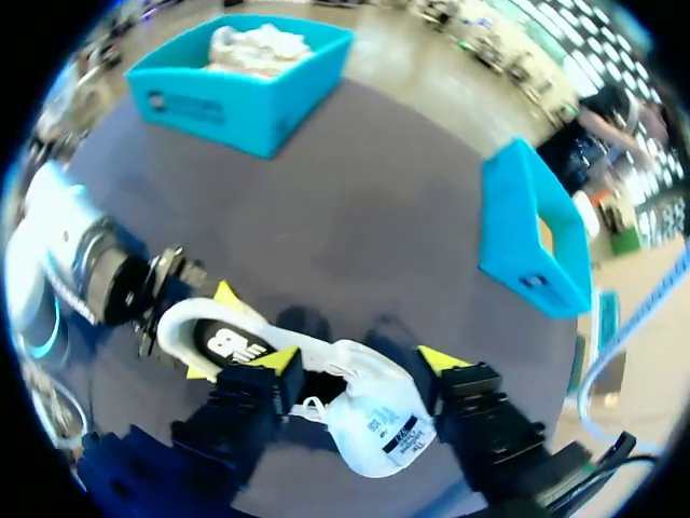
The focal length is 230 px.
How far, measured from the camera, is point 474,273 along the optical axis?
1.247 feet

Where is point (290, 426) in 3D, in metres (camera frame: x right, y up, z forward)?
(-0.090, -0.209, 0.230)

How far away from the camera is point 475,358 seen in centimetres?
34.2

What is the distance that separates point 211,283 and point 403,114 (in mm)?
499

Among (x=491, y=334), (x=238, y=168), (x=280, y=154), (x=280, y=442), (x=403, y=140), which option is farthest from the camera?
(x=403, y=140)

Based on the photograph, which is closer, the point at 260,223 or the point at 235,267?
the point at 235,267

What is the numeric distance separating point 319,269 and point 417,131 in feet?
1.238

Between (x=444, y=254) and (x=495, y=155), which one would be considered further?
(x=495, y=155)

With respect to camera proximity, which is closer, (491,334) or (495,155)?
(491,334)

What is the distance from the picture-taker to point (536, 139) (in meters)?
2.857

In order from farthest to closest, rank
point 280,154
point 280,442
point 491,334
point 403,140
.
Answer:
point 403,140 → point 491,334 → point 280,154 → point 280,442

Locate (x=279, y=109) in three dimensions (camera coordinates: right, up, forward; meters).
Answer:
(-0.106, 0.206, 0.235)

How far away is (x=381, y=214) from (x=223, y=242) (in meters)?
0.231

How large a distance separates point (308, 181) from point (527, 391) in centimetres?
65.3

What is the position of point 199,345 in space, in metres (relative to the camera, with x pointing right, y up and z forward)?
(-0.170, -0.085, 0.186)

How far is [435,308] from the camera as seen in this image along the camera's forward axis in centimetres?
33.5

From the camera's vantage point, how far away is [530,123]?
120.28 inches

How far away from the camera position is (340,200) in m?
0.324

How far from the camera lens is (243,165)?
0.943ft

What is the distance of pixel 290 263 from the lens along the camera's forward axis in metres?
0.281

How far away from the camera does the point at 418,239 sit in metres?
0.354

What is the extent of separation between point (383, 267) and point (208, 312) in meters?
0.233

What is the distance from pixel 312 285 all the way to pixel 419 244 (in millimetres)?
180
